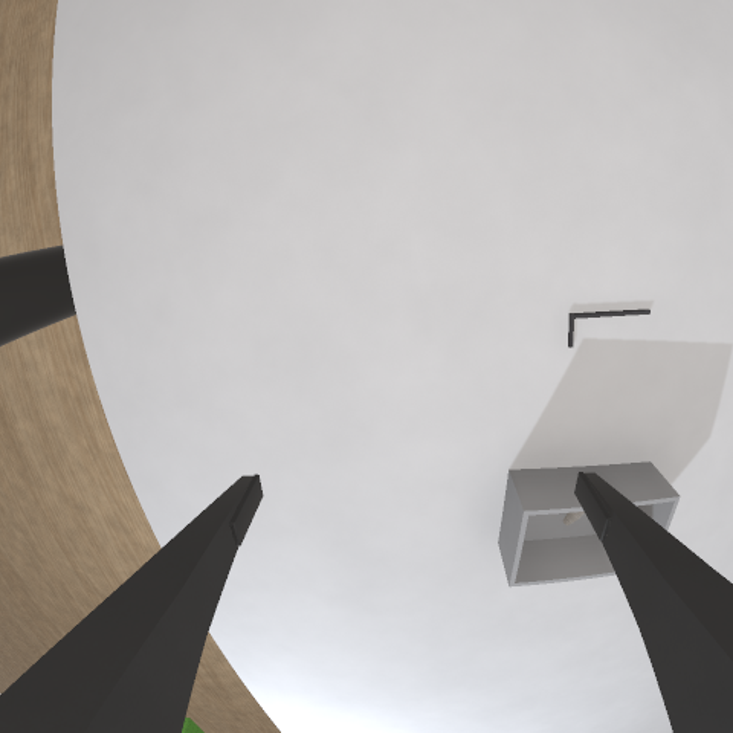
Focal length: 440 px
With 6cm more along my pointing direction, would I still be short of the tray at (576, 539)? True or false?
true
Give the two-axis move, ignoring depth, that centers the gripper on the hex key. In centimetres, please.
right by 10.3cm; up by 3.3cm
From the tips of the fingers, how far forward along the approach axis is the surface at (147, 106) (centimetres)?
11.5cm
Give the up/down error between the gripper's forward axis and the tray, measured in the wrist camera view. In centimetres, please.
down by 12.7cm
would 20cm of forward travel leave the gripper short of the hex key
True or false?
false
In the wrist image, what vertical offset does the surface at (121, 211) have from the end effector's pointing axis (centimetres)?
up by 10.0cm
